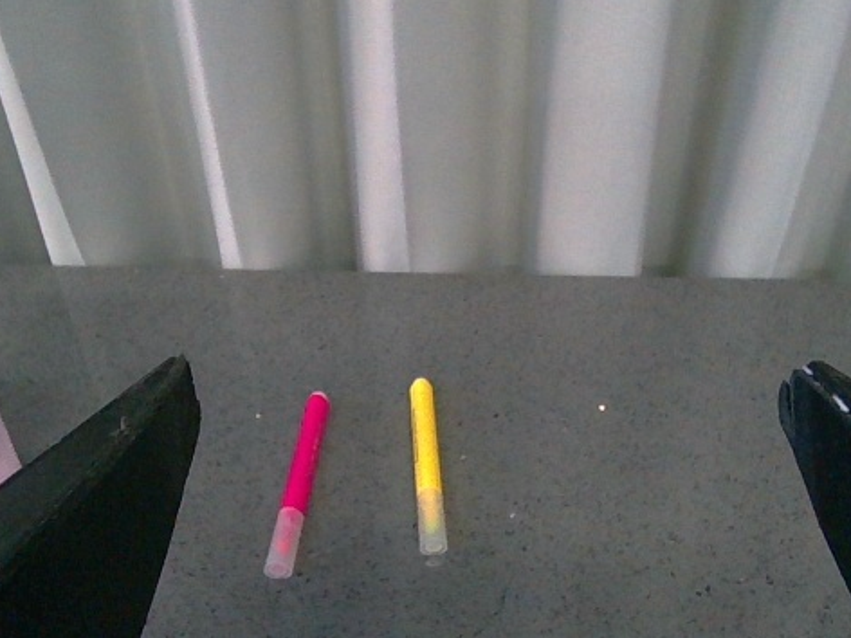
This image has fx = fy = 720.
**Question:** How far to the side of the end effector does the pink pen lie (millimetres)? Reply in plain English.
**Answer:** To be in line with the pink pen, the fingertips should slide 82 mm left.

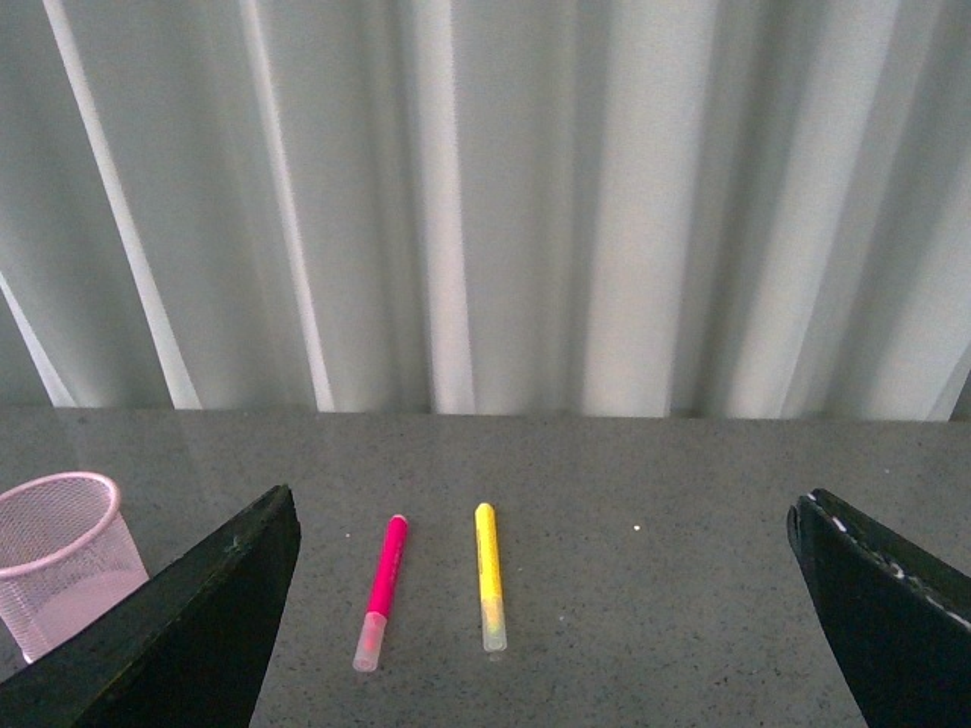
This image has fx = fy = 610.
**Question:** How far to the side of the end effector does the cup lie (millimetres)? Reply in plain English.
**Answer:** To be in line with the cup, the fingertips should slide 241 mm left.

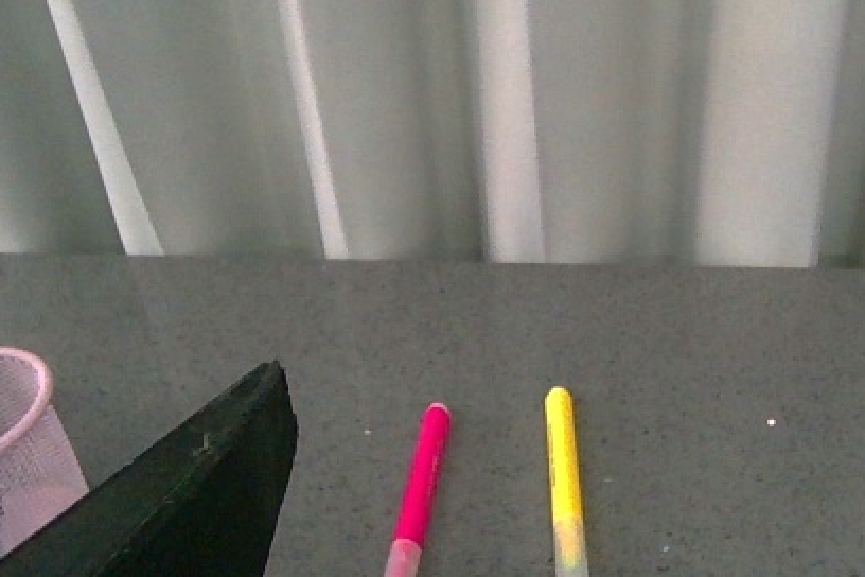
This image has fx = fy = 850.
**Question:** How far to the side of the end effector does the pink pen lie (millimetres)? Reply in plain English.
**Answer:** To be in line with the pink pen, the fingertips should slide 81 mm left.

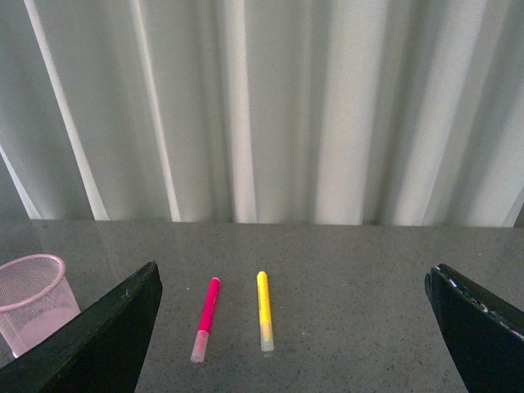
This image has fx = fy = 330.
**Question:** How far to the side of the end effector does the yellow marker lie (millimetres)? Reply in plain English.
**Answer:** To be in line with the yellow marker, the fingertips should slide 6 mm left.

